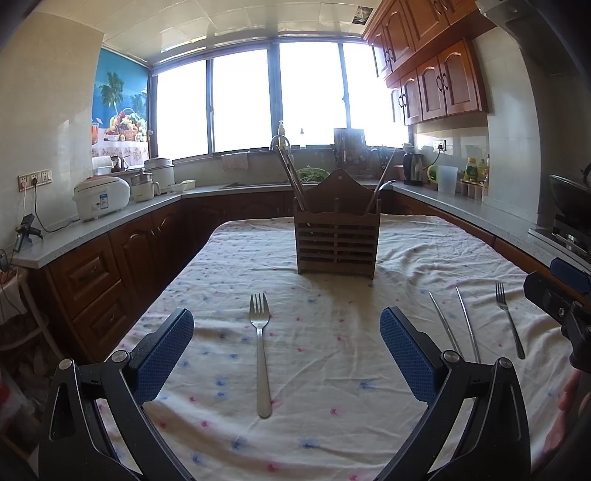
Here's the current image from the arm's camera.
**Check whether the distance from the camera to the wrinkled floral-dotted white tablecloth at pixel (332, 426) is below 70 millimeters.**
No.

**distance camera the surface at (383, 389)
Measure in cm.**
Around 17.5 centimeters.

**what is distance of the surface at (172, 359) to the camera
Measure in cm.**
Around 8.0 centimeters.

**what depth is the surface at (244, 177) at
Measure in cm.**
Around 191.6 centimeters.

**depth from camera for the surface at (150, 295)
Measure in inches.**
Around 42.8 inches.

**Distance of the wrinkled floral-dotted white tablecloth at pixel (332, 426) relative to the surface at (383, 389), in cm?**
Around 6.4 centimeters.

